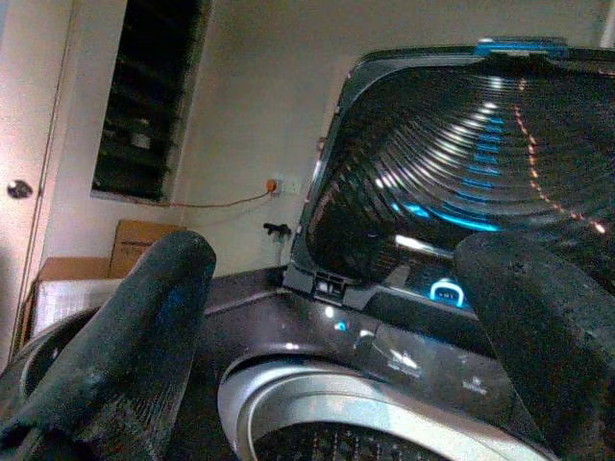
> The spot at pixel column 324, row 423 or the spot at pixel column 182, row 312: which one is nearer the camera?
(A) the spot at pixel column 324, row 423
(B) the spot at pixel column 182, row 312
B
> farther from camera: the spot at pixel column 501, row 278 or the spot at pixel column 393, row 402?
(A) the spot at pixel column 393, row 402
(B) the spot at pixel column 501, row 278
A
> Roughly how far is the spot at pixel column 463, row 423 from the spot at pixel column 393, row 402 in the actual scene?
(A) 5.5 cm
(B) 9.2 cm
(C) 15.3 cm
B
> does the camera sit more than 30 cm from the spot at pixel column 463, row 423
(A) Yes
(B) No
A
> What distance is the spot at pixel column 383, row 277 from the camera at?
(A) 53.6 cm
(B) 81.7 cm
A
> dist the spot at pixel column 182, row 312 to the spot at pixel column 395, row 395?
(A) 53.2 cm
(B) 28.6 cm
A
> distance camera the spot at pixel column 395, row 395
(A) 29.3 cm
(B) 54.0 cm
B
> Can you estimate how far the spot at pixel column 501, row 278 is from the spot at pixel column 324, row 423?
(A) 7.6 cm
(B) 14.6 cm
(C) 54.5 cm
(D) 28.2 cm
C
